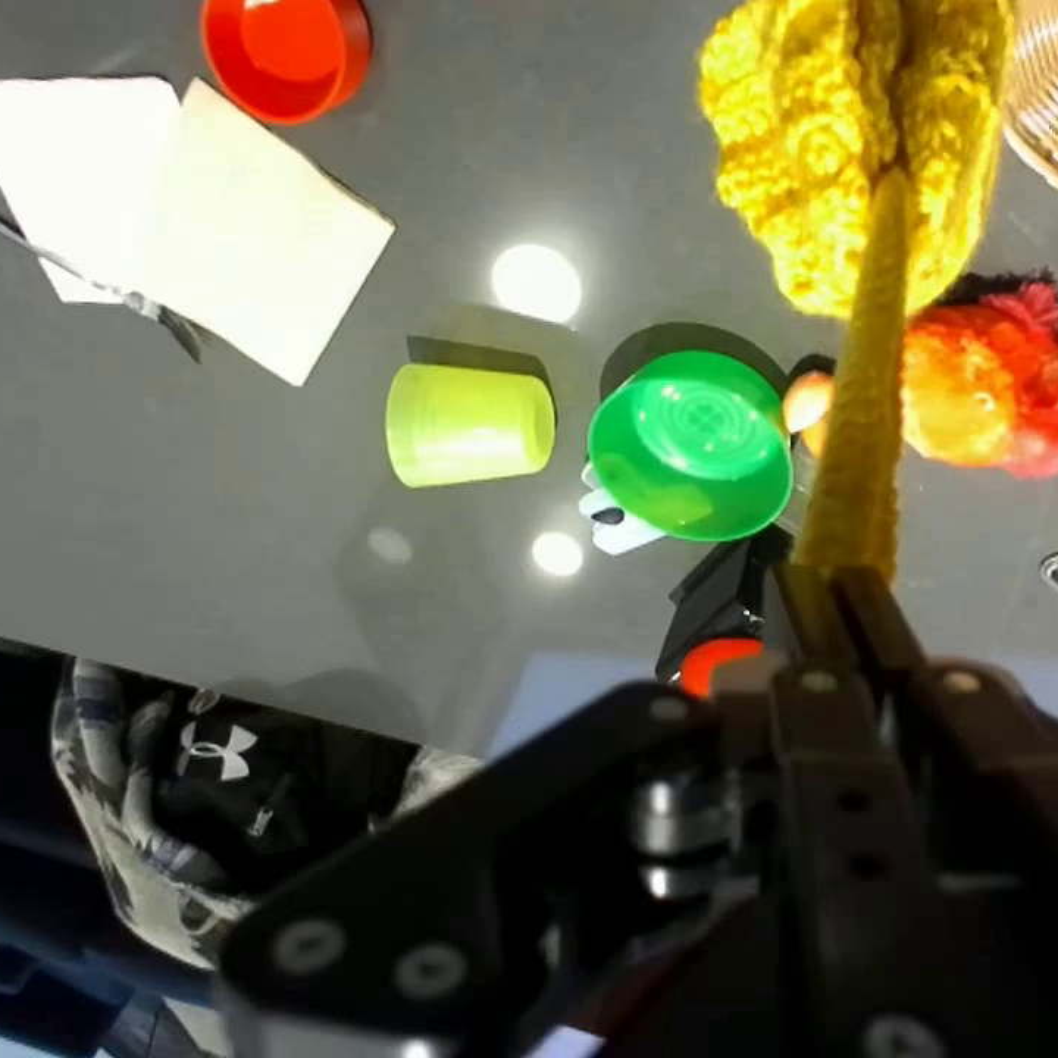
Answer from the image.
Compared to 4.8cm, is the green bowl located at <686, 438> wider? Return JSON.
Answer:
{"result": true}
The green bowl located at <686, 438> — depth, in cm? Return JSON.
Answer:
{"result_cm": 65.0}
